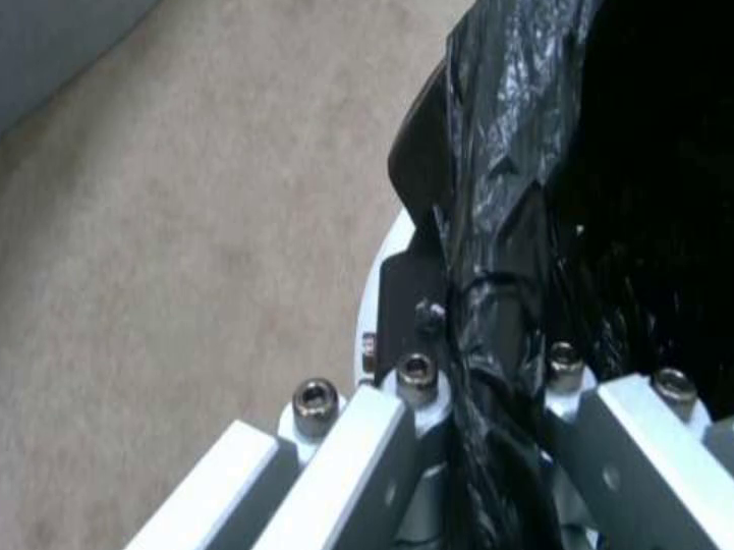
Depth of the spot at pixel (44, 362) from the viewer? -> 52.3 centimeters
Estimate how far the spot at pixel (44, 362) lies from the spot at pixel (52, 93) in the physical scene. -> 31.5 centimeters
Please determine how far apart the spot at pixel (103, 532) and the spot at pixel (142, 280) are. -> 20.4 centimeters
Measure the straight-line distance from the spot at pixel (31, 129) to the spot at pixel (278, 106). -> 32.0 centimeters
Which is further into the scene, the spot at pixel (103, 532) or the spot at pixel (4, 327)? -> the spot at pixel (4, 327)
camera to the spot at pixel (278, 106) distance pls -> 70.0 centimeters
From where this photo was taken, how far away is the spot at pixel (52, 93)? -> 68.6 centimeters
